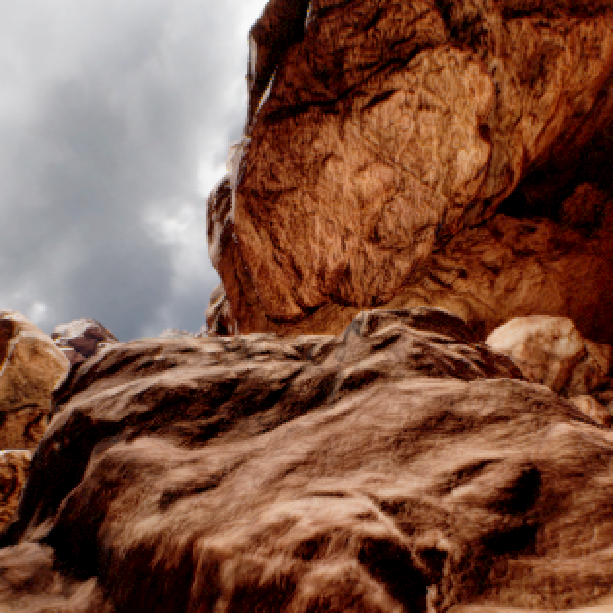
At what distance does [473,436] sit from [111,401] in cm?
722

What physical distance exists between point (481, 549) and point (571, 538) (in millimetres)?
998

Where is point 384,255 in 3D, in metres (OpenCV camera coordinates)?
(3.81, -2.18, 31.39)

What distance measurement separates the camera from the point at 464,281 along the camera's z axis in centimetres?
3397

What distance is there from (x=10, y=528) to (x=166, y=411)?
441 cm

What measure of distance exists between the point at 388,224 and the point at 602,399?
12791 mm

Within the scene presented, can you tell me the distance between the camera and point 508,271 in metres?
35.0

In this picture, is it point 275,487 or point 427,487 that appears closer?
point 427,487

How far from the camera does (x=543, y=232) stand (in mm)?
36685

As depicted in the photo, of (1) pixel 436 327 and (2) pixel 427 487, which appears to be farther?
(1) pixel 436 327

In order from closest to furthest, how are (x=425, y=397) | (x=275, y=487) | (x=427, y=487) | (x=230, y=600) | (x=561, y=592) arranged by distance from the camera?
(x=561, y=592) < (x=230, y=600) < (x=427, y=487) < (x=275, y=487) < (x=425, y=397)

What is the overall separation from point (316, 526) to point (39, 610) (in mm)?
4328

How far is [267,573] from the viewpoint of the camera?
5.95 meters

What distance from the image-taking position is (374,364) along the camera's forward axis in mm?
12157

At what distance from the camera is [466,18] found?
30.3 m

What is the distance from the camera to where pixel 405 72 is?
2925 centimetres

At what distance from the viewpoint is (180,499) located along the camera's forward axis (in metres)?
8.11

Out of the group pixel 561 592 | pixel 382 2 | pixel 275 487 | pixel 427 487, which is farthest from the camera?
pixel 382 2

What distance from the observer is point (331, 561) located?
564cm

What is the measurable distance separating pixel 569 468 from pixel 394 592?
286cm

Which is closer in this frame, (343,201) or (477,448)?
(477,448)

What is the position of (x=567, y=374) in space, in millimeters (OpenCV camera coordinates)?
(11234, 3067, 26550)

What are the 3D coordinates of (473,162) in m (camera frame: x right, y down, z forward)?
(7.49, -6.09, 29.51)
